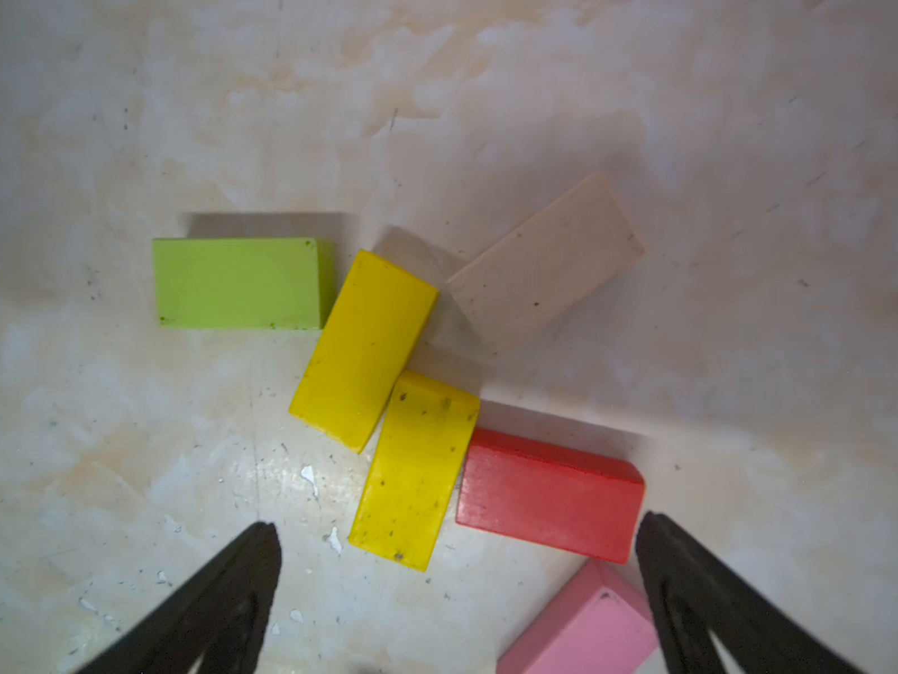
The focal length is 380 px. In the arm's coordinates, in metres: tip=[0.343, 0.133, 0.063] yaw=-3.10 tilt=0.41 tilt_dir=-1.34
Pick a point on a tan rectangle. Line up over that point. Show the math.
Tan rectangle: pixel (544, 262)
Where the gripper would land: (467, 470)
Gap right in the image: about 0.025 m
Gap up in the image: about 0.068 m
Image right, in the arm's axes = (cos(yaw), sin(yaw)) = (cos(-3.10), sin(-3.10)) = (-0.999, -0.042)
Image up, in the arm's axes = (-sin(yaw), cos(yaw)) = (0.042, -0.999)
Move = gap right * image right + gap up * image up = 0.025 * (-0.999, -0.042) + 0.068 * (0.042, -0.999) = (-0.022, -0.069) m
Goal = tip + move = (0.343, 0.133) + (-0.022, -0.069) = (0.321, 0.064) m
Distance to move = sqrt((-0.022)^2 + (-0.069)^2) = 0.072 m
Lined up before moving (within 0.02 m)? 0.072 >= 0.02, so no
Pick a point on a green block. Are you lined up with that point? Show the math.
Green block: pixel (239, 283)
Where the gripper would land: (467, 470)
Gap right in the image: about -0.080 m
Gap up in the image: about 0.060 m
Image right, in the arm's axes = (cos(yaw), sin(yaw)) = (cos(-3.10), sin(-3.10)) = (-0.999, -0.042)
Image up, in the arm's axes = (-sin(yaw), cos(yaw)) = (0.042, -0.999)
Move = gap right * image right + gap up * image up = -0.080 * (-0.999, -0.042) + 0.060 * (0.042, -0.999) = (0.082, -0.057) m
Goal = tip + move = (0.343, 0.133) + (0.082, -0.057) = (0.425, 0.076) m
Distance to move = sqrt(0.082^2 + (-0.057)^2) = 0.100 m
Lined up (within 0.02 m)? 0.100 >= 0.02, so no
